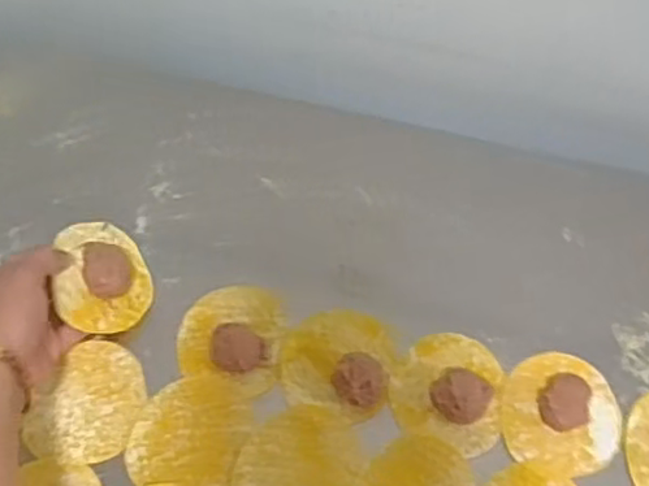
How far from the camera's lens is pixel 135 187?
651mm

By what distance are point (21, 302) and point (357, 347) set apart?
0.226m

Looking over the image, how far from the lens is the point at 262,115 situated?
691mm

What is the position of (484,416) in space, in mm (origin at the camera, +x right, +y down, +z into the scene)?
(109, 118, 552)

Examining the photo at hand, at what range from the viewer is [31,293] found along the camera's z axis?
50.1 centimetres

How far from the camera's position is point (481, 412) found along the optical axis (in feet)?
1.798

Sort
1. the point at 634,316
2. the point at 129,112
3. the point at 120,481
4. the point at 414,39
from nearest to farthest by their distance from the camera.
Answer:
the point at 120,481, the point at 634,316, the point at 129,112, the point at 414,39

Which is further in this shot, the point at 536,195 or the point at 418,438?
the point at 536,195

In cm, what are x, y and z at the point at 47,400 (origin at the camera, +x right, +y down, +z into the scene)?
(-19.0, 10.8, 56.0)

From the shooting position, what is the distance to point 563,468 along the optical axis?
53.4 centimetres

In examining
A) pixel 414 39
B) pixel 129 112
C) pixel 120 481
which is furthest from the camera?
pixel 414 39

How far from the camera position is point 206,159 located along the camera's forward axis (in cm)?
66.8

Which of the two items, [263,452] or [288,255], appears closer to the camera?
[263,452]

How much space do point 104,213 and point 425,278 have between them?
25.3cm

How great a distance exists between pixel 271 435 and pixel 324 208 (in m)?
0.187

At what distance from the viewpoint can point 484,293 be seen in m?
0.611

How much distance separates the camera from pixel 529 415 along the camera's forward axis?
551 mm

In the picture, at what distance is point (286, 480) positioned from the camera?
1.741 ft

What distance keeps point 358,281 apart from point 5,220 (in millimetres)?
277

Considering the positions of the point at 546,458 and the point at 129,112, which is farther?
the point at 129,112

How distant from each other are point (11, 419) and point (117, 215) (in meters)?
0.227

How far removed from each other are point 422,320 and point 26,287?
0.902 feet

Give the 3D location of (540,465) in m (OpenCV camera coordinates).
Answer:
(0.143, 0.148, 0.535)
